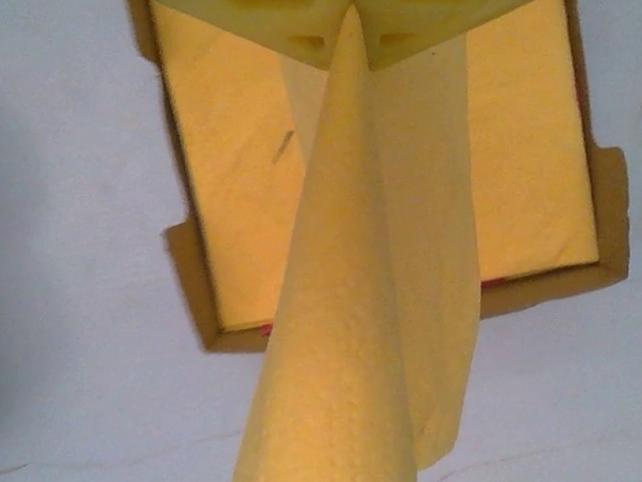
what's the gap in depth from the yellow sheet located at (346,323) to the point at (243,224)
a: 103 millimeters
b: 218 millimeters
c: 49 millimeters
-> b
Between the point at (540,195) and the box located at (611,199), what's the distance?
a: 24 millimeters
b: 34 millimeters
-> b
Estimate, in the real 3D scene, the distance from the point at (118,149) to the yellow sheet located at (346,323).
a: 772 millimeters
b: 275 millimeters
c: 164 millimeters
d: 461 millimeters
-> b
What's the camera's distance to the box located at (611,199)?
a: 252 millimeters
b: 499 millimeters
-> a
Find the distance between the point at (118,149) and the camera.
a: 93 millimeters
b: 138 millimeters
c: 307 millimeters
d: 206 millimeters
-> c
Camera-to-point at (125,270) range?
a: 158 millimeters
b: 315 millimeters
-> b
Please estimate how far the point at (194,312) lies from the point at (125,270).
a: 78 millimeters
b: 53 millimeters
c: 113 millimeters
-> a
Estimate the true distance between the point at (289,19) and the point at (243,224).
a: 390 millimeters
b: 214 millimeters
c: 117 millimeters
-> b
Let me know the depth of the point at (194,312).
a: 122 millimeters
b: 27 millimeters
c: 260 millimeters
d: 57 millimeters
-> c
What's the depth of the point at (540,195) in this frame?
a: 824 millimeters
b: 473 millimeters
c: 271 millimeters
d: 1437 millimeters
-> c
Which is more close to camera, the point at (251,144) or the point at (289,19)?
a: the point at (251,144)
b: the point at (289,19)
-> b
